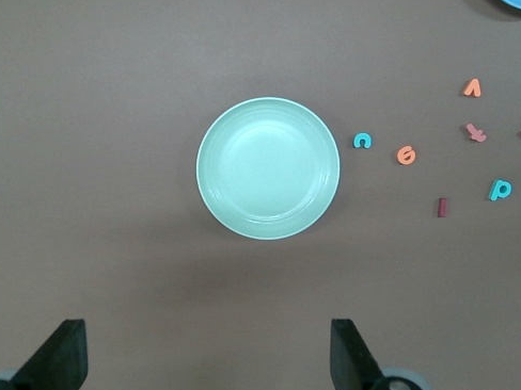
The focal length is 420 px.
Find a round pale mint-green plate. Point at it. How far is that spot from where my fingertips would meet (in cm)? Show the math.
Where the fingertips would meet: at (210, 328), depth ≈ 16.4 cm
Round pale mint-green plate: at (269, 156), depth ≈ 58.8 cm
Ahead = object depth − fingertip depth = 58.8 − 16.4 = 42.4 cm
Right of the fingertips ≈ 5.8 cm
Down from the fingertips ≈ -8.5 cm
Straight-line distance = √(ahead² + right² + down²) = √(42.4² + 5.8² + (-8.5)²) = 43.6 cm
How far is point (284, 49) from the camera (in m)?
0.575
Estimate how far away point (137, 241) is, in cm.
60.5
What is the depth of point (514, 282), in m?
0.619
